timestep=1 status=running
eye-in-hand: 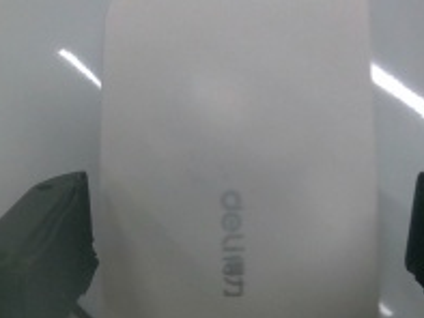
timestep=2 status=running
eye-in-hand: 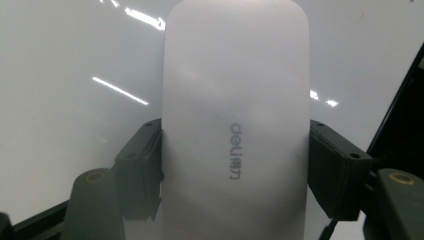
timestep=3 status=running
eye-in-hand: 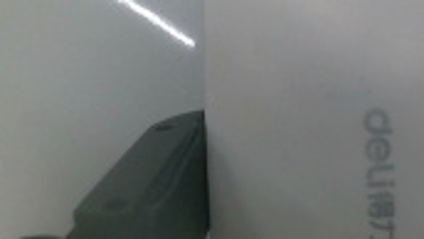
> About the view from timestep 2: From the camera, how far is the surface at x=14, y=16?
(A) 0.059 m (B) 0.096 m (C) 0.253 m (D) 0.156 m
(D) 0.156 m
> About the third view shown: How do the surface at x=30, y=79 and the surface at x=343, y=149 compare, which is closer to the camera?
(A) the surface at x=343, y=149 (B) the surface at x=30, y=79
(A) the surface at x=343, y=149
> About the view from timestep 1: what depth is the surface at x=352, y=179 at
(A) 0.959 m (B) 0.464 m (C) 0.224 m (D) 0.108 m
(D) 0.108 m
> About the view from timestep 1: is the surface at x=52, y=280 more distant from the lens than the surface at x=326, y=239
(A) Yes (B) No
(B) No
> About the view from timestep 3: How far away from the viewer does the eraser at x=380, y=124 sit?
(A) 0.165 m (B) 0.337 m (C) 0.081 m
(C) 0.081 m
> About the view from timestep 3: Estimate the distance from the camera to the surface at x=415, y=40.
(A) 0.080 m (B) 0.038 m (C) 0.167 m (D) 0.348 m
(A) 0.080 m
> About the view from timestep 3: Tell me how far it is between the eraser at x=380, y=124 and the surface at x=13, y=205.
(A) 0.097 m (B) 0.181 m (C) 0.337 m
(A) 0.097 m
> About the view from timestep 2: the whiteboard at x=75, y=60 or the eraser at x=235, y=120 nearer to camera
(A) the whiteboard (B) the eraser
(B) the eraser
